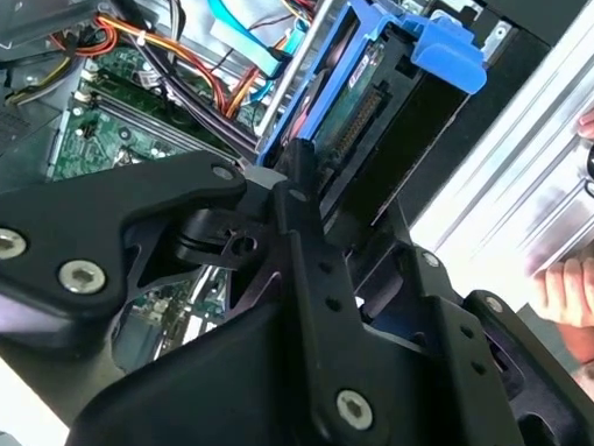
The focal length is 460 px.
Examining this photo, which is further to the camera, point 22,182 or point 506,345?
point 22,182

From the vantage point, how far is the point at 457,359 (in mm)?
85

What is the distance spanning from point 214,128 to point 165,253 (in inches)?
9.85

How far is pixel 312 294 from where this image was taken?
0.274 feet

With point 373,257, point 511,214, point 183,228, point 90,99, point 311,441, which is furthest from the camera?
point 511,214

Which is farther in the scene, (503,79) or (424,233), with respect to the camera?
(424,233)

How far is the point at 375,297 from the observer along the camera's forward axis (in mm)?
134

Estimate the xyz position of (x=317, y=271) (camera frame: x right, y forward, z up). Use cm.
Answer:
(0.4, 9.0, -1.0)

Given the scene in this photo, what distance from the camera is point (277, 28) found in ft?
1.241

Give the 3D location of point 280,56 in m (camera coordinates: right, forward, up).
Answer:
(-0.008, 0.207, 0.075)

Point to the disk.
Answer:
(376, 92)

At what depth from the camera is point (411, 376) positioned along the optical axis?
8.5 cm

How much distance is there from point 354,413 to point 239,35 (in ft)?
0.606

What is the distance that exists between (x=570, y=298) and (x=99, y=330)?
489 millimetres

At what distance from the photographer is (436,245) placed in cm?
49.0

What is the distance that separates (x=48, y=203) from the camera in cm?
7.8

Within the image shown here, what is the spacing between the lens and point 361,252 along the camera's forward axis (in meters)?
0.143

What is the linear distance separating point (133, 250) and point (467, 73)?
93 mm
